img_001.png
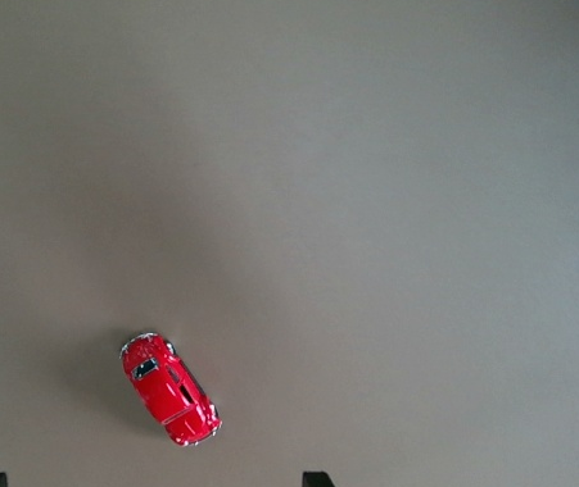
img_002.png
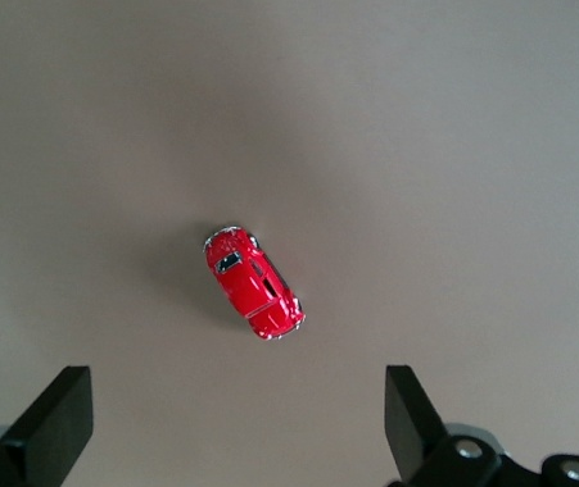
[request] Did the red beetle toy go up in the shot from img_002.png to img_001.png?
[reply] no
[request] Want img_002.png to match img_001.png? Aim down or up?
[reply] up
